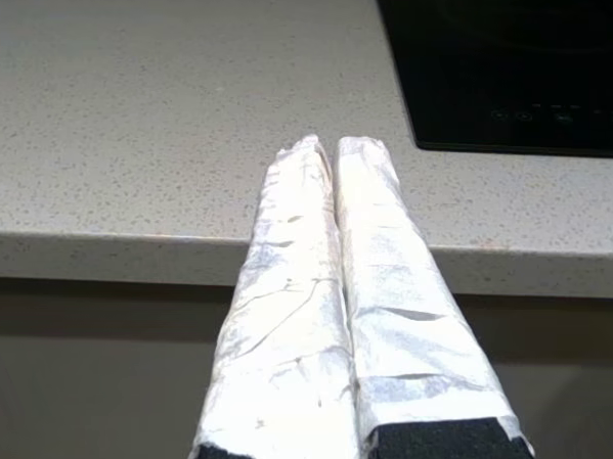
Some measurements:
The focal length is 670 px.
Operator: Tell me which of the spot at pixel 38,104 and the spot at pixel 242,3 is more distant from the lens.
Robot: The spot at pixel 242,3 is the farther one.
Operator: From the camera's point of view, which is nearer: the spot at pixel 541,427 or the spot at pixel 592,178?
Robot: It's the spot at pixel 592,178.
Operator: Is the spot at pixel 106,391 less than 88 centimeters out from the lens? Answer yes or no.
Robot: Yes
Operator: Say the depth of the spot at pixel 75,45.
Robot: 56.6 centimeters from the camera.
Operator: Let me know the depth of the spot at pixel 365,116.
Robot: 51.4 centimeters or so.
